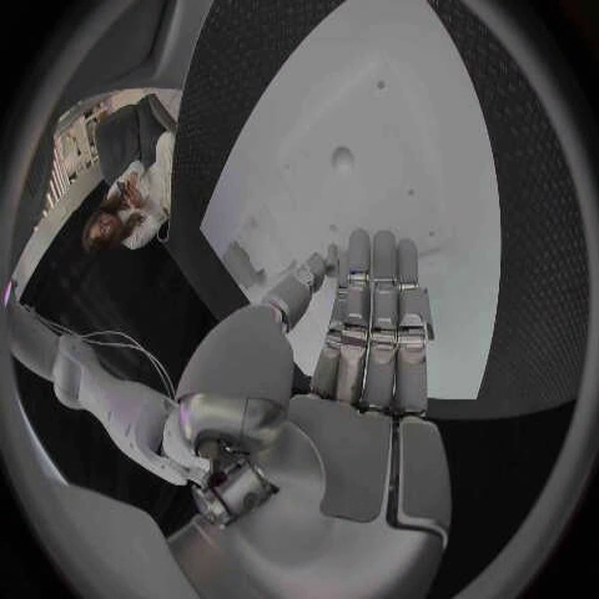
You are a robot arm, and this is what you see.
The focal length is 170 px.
Depth of the spot at <211, 129> from the viewer in inches? No need to be exact.

The depth is 6 inches.

Depth of the spot at <224, 312> from the viewer in inches? No need to be exact.

The depth is 20 inches.

Depth of the spot at <197, 272> from the viewer in inches? No need to be exact.

The depth is 18 inches.

Depth of the spot at <197, 261> from the viewer in inches? No need to be exact.

The depth is 16 inches.

Depth of the spot at <305, 236> from the viewer in inches? No need to be exact.

The depth is 7 inches.

Depth of the spot at <300, 146> from the viewer in inches? No need to be exact.

The depth is 5 inches.

From the camera, how far is the spot at <277, 241> in inches? No need to be exact.

About 8 inches.

